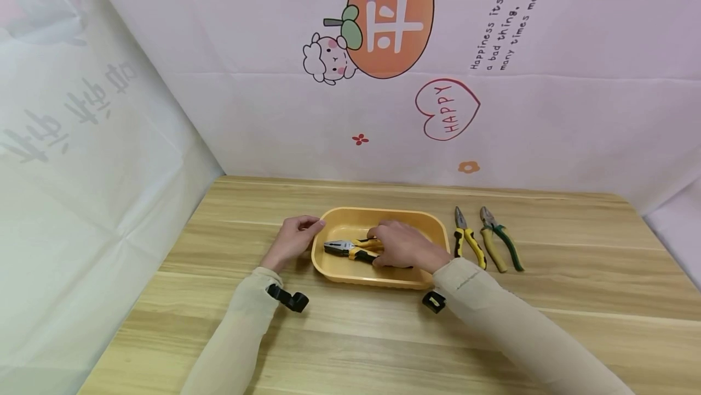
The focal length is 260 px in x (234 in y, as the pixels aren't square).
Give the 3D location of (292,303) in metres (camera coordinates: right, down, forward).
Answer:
(-0.080, 0.184, 0.403)

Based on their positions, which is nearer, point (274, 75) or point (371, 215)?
point (274, 75)

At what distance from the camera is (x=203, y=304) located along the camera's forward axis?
1.559 feet

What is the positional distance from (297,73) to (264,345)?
1.647ft

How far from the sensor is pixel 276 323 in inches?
17.60

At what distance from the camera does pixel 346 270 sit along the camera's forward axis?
504mm

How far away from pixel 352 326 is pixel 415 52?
50.2cm

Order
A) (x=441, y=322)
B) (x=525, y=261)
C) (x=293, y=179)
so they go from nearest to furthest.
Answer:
(x=441, y=322) → (x=525, y=261) → (x=293, y=179)

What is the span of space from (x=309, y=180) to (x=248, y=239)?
0.224 meters

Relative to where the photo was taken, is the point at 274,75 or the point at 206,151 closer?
the point at 274,75

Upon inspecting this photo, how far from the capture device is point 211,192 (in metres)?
0.671

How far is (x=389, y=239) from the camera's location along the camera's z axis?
1.368 ft

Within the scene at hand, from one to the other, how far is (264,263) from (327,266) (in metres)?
0.137

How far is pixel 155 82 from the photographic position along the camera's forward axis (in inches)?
18.74

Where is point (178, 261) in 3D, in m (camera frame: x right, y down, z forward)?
(-0.341, 0.149, 0.539)

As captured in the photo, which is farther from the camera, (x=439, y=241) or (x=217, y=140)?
(x=217, y=140)

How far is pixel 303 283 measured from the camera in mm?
492

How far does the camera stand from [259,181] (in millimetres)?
696

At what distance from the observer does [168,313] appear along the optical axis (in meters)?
0.464

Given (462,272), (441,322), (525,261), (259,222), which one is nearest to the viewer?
(462,272)

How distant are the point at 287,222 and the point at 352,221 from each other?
157 millimetres

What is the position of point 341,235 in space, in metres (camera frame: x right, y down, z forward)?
(-0.004, 0.088, 0.543)

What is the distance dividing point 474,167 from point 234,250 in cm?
56.5
